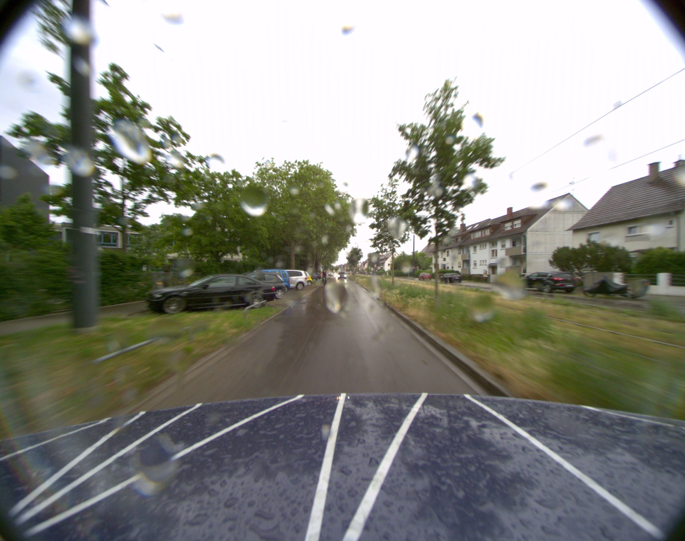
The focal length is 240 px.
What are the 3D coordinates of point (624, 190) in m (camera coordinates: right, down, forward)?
(28.48, -8.44, 24.44)

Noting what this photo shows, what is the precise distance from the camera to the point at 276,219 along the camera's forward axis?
2424cm

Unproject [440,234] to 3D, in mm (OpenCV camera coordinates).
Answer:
(2788, -1105, 6938)

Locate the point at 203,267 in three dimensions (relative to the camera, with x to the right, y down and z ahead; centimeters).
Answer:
(-945, -35, 1624)

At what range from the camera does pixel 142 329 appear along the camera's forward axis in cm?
603

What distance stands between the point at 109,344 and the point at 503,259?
44.1 m

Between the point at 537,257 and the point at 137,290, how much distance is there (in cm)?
4127

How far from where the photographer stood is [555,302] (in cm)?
1189

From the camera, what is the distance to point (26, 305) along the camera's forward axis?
6952 mm

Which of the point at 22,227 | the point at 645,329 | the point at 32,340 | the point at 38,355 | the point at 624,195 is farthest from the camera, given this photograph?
the point at 624,195

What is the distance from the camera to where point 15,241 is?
15893 millimetres

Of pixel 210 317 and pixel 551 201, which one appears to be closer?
pixel 210 317

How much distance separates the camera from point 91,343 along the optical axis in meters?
4.85

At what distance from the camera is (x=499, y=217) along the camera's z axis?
4581 centimetres

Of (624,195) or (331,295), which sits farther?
(624,195)

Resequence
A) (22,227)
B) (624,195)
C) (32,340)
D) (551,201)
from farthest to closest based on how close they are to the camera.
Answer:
(551,201)
(624,195)
(22,227)
(32,340)

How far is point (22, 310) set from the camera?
6.91m

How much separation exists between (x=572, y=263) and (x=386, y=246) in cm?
1754

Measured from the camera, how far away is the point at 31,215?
52.6 feet

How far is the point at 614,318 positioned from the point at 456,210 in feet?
24.2

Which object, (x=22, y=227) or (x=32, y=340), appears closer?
(x=32, y=340)

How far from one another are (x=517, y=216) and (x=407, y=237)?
35551mm

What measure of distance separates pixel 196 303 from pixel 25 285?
14.3 feet
